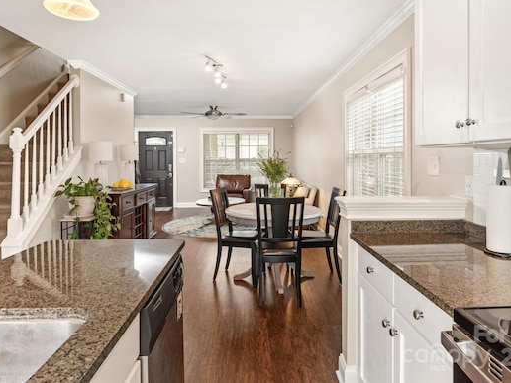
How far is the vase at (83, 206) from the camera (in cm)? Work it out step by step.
Opposite edges: (85, 196), (85, 217)
Physical span ≈ 22.2 cm
Span in the image = 217 - 196 = 21 px
Focal length ≈ 350 px
Depth = focal length * physical span / span in the image = 350 * 22.2 / 21 = 370.0 cm
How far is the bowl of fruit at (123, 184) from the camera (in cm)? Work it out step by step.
Opposite edges: (110, 187), (132, 183)
Physical span ≈ 29.6 cm
Span in the image = sqrt((132 - 110)^2 + (187 - 183)^2) = 22 px
Depth = focal length * physical span / span in the image = 350 * 29.6 / 22 = 470.9 cm
